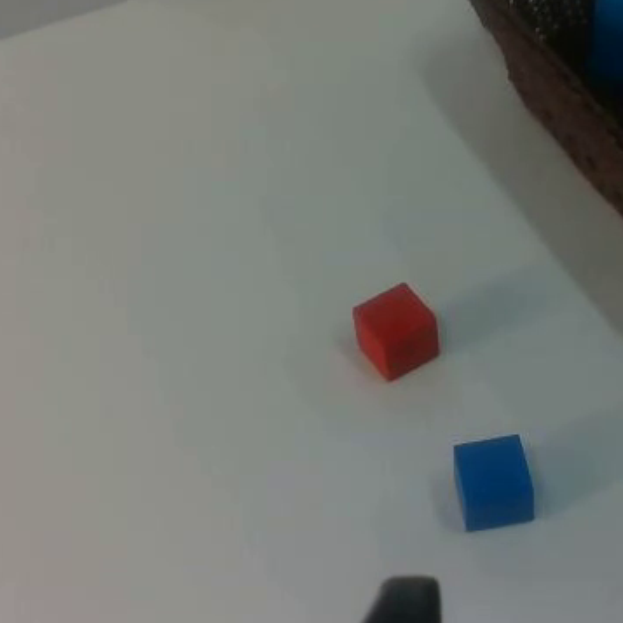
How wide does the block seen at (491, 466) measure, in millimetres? That'd be about 29 millimetres.
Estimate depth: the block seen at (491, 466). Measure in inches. Roughly 17.2 inches from the viewpoint.
